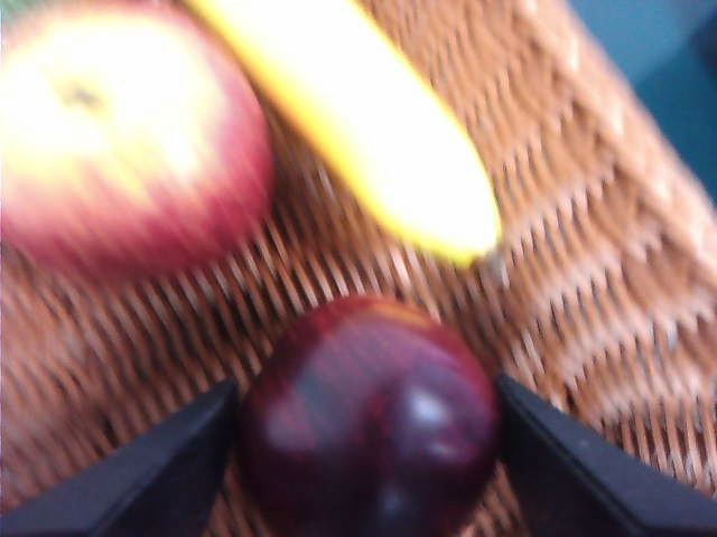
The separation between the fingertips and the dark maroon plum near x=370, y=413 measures 30 millimetres.
